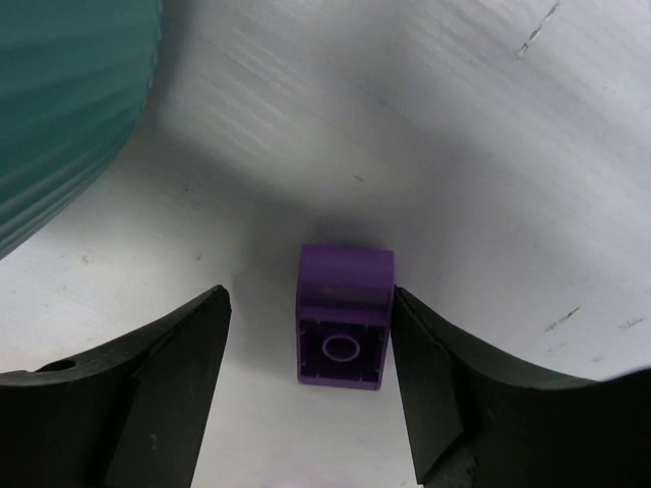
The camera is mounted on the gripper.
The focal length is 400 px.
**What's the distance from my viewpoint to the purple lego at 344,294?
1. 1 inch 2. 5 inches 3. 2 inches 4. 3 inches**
2

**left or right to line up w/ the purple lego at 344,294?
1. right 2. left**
1

